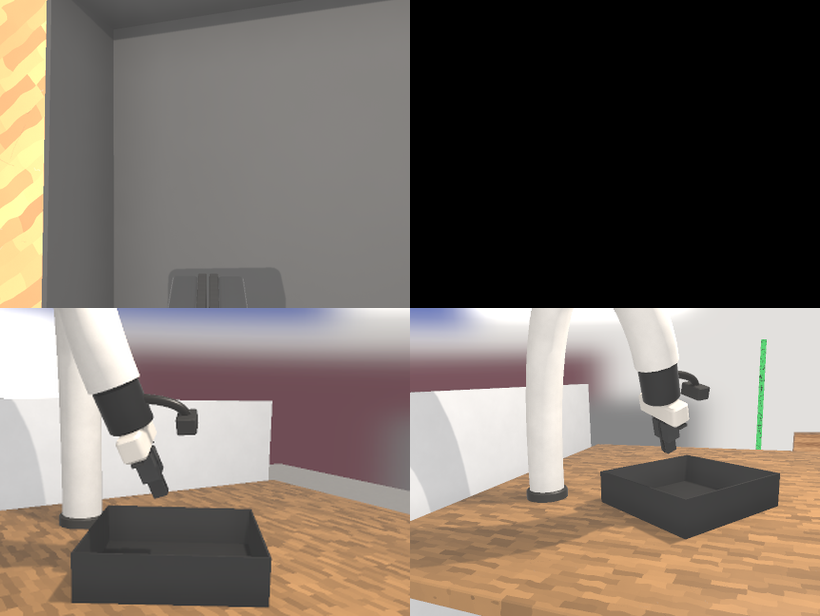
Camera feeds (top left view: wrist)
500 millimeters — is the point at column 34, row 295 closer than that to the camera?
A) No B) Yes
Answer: B)
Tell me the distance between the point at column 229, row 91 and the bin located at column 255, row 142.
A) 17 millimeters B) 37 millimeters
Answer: B)
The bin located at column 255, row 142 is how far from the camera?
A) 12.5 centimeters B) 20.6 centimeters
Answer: B)
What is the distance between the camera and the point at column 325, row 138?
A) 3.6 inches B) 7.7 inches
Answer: B)
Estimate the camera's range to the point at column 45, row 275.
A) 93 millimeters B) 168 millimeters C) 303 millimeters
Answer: B)
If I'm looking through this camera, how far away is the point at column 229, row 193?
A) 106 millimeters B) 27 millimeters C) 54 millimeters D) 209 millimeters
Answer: D)
